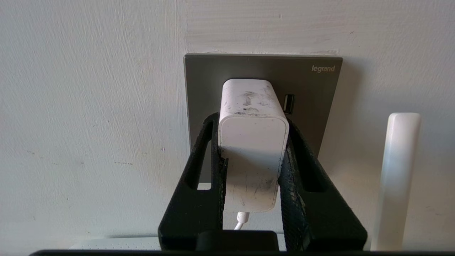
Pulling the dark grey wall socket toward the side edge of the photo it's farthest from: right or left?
Left.

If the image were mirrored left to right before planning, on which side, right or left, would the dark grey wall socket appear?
Left.

